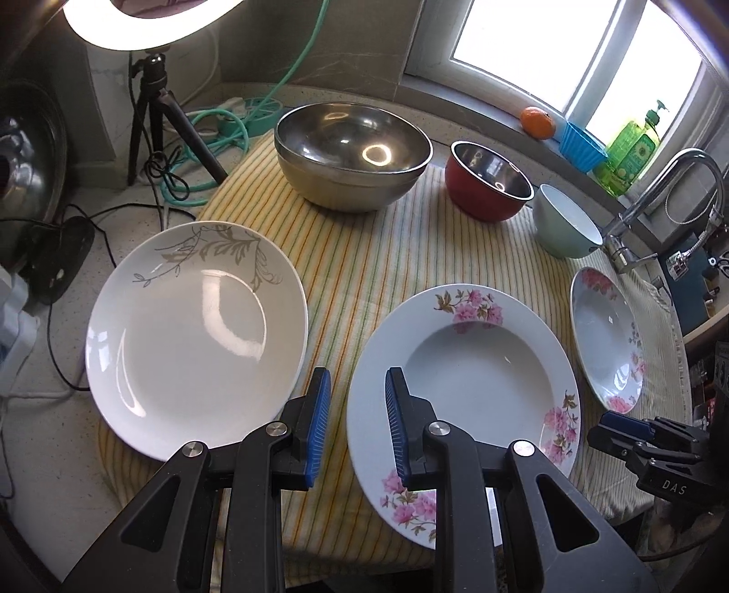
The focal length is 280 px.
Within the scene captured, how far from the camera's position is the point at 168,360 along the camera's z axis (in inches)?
6.73

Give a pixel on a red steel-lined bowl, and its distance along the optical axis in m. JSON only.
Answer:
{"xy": [490, 187], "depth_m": 0.242}

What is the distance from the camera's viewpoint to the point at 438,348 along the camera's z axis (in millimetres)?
200

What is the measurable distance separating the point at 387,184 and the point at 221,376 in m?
0.188

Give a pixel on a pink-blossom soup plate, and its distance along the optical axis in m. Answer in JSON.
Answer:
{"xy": [474, 379], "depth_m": 0.202}

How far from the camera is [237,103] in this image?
31.7 cm

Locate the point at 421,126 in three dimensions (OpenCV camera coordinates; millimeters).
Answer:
(112, -320, 425)

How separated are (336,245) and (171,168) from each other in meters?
0.218

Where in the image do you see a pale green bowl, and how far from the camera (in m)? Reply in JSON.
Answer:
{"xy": [565, 224], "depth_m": 0.243}

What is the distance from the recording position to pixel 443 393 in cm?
19.2

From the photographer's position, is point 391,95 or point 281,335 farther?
point 391,95

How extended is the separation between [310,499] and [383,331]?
0.125 meters

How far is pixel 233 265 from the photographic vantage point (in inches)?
8.29

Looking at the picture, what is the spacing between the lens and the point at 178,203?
0.844ft

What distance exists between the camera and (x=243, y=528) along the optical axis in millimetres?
41

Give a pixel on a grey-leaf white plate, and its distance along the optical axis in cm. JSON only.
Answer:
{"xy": [196, 333], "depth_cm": 18.5}

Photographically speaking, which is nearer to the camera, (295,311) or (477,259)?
(295,311)

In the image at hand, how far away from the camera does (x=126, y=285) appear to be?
0.567ft

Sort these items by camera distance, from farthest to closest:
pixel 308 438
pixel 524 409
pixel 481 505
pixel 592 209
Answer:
pixel 592 209
pixel 524 409
pixel 308 438
pixel 481 505

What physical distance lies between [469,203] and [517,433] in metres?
0.234

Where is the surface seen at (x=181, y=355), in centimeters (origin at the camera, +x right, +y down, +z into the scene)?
(-13.2, 3.9, 17.5)
